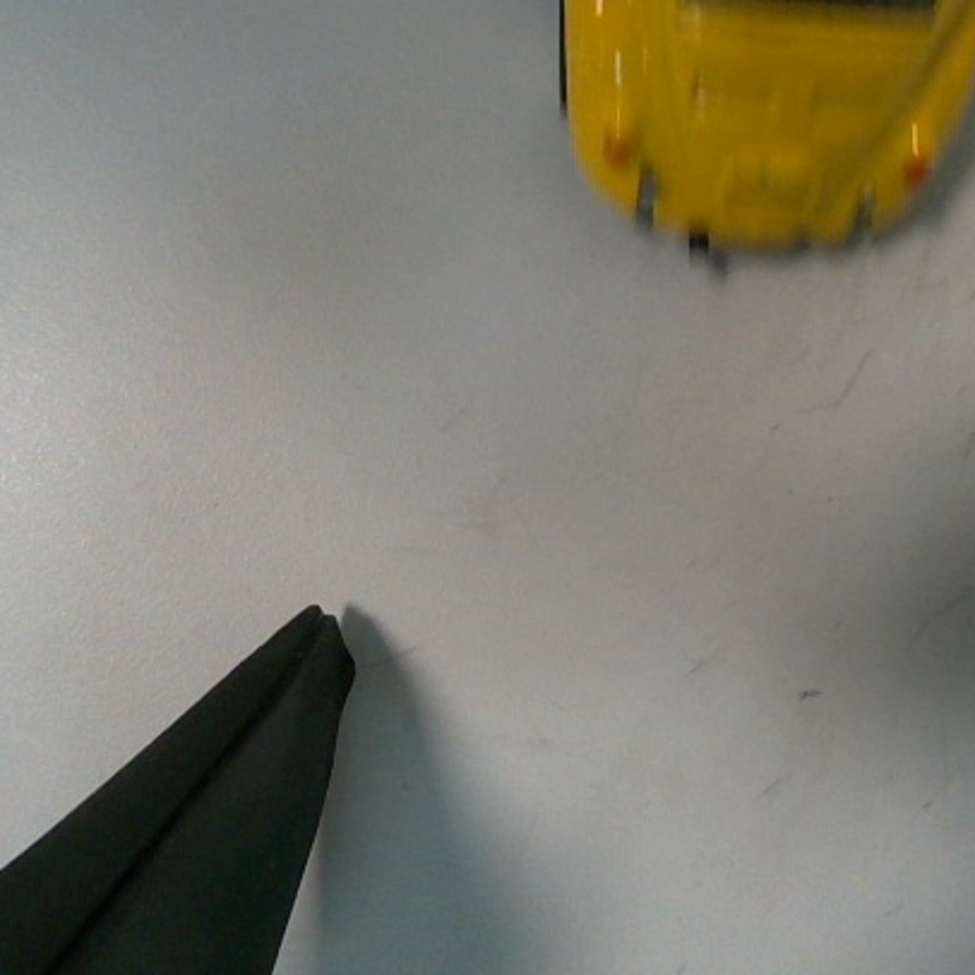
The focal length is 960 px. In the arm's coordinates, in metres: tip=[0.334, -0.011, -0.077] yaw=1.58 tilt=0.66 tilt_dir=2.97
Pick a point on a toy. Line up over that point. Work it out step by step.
Toy: at (776, 30)
Spot straight below the gripper: (666, 617)
Error right in the image ≈ 0.003 m
Error up in the image ≈ 0.054 m
Image right, in the arm's axes = (cos(yaw), sin(yaw)) = (cos(1.58), sin(1.58)) = (-0.009, 1.000)
Image up, in the arm's axes = (-sin(yaw), cos(yaw)) = (-1.000, -0.009)
Move = error right * image right + error up * image up = 0.003 * (-0.009, 1.000) + 0.054 * (-1.000, -0.009) = (-0.054, 0.003) m
Target = tip + move = (0.334, -0.011) + (-0.054, 0.003) = (0.280, -0.008) m
Distance to move = sqrt((-0.054)^2 + 0.003^2) = 0.054 m
Lined up before moving (within 0.02 m)? 0.054 >= 0.02, so no
